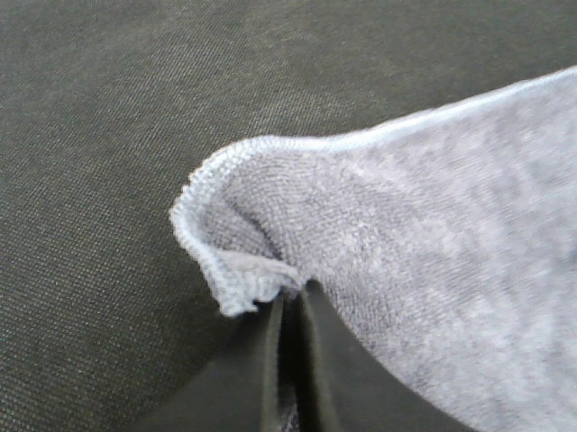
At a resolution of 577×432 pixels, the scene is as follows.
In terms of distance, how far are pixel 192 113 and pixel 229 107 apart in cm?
2.1

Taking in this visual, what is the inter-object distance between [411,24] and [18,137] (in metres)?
0.24

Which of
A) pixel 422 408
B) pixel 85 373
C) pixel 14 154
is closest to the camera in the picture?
pixel 422 408

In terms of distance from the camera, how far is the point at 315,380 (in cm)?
7.5

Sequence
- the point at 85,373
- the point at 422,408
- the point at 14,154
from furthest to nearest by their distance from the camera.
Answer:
the point at 14,154 > the point at 85,373 > the point at 422,408

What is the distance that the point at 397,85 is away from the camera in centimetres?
26.3

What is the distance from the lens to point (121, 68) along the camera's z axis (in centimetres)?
26.9

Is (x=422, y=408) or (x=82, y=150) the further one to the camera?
(x=82, y=150)

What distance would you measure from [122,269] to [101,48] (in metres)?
0.15

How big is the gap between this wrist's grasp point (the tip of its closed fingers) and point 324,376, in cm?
4.7

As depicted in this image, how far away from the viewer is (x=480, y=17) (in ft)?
0.98

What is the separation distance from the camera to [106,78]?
26.4cm

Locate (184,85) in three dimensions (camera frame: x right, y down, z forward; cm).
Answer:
(-6.0, -6.5, 26.2)

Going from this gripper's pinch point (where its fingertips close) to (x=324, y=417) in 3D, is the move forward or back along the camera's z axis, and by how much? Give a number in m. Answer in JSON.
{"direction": "back", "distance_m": 0.058}

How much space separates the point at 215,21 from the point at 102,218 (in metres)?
0.15

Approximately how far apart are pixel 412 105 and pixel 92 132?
17.9 centimetres

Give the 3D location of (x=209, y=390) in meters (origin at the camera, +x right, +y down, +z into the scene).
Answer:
(-0.012, 0.030, 0.069)

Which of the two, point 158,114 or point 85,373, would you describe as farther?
point 158,114

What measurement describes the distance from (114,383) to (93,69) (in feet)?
0.60

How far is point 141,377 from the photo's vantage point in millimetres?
175

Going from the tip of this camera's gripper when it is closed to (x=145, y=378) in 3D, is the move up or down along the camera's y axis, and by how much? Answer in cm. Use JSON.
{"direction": "down", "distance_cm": 3.9}

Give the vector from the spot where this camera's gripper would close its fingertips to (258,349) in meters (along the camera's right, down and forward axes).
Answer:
(-0.005, -0.003, -0.038)

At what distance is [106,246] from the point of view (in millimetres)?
207

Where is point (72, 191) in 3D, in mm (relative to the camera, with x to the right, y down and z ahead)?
(-107, -3, 225)

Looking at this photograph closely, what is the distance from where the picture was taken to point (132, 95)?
25.8 cm

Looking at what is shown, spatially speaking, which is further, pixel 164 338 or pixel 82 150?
pixel 82 150

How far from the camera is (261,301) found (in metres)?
0.10
